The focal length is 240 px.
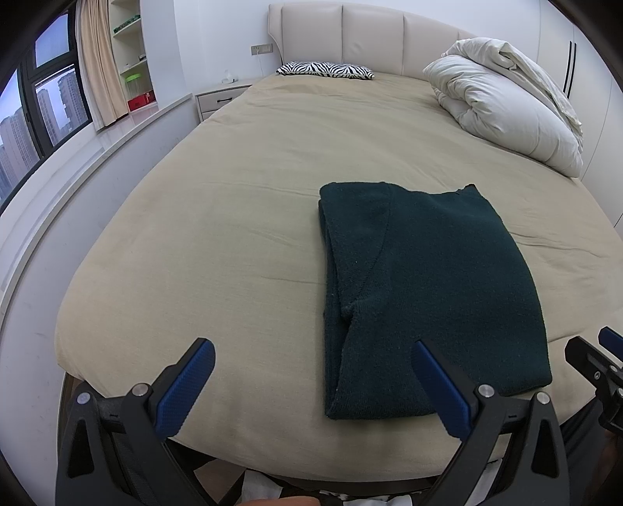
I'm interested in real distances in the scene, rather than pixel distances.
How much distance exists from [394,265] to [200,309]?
0.583 ft

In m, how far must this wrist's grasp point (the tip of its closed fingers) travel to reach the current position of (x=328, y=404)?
0.062

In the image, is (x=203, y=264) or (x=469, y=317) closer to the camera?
(x=469, y=317)

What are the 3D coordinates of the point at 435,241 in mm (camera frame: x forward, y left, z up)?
(215, -124, 27)

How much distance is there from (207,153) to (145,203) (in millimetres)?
162

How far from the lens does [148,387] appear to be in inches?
2.48

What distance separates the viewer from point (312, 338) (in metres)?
0.183

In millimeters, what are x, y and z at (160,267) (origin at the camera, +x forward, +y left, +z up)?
(229, 170, 1)

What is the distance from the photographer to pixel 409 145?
0.407 meters

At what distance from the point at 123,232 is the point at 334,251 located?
31.1cm

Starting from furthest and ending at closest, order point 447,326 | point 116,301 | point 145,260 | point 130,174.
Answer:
point 130,174
point 145,260
point 116,301
point 447,326

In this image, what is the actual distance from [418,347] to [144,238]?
0.325m

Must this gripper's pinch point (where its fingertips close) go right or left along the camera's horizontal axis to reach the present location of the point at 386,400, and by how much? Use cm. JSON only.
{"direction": "right", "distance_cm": 4.9}

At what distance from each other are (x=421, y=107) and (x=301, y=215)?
0.822 m

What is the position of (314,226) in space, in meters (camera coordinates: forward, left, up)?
(0.260, -0.002, 0.047)

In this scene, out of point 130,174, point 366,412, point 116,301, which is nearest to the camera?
point 366,412

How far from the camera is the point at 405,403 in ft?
0.438

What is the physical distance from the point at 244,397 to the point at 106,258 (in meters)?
0.274

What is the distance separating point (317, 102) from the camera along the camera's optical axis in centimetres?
60.7

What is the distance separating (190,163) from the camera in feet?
1.232

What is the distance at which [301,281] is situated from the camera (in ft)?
0.709

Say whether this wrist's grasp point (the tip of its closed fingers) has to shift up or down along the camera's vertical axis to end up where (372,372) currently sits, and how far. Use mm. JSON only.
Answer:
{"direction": "down", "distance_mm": 35}

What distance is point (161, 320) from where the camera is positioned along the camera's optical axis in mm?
191

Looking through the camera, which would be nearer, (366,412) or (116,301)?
(366,412)

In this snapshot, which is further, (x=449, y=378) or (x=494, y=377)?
(x=494, y=377)

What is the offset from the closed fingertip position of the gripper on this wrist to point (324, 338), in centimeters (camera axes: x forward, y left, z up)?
(5.3, -1.0, -2.0)

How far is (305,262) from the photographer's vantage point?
0.750ft
